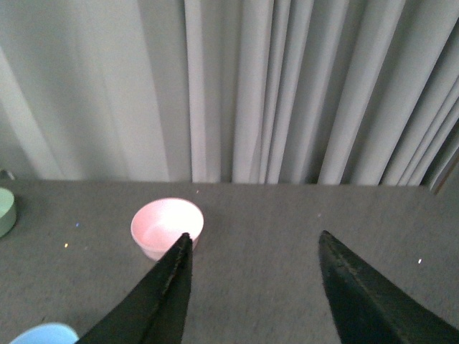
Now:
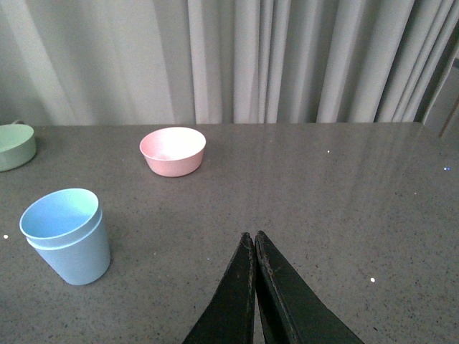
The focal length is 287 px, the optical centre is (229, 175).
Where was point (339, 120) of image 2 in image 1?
[343, 181]
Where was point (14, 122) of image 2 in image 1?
out of view
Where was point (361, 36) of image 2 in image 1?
[371, 104]
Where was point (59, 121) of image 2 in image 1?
[43, 173]
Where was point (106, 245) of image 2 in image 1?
out of view
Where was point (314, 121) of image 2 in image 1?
[317, 179]
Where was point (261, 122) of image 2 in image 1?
[261, 182]
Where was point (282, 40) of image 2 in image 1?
[288, 108]
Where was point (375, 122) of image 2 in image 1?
[380, 184]
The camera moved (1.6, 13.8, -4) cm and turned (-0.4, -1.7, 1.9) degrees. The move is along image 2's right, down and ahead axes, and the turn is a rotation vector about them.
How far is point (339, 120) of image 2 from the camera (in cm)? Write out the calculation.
Match in image 1: (343, 181)
Lens distortion: small
Without the rotation = (343, 181) rotated by (0.4, 1.7, -1.9) degrees = (353, 175)
Disparity in y = 175 - 120 = 55 px
Pixels from centre = 175 - 175 = 0 px
Depth = (focal length · move down - pixels from centre · move ahead) / disparity = (287 · 13.8 - 0 · (-4)) / 55 = (3960.6 - 0) / 55 = 3960.6 / 55 = 72.0 cm
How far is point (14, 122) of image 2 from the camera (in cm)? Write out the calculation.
Match in image 1: out of view, so can't triangulate
Depth ≈ 70.1 cm
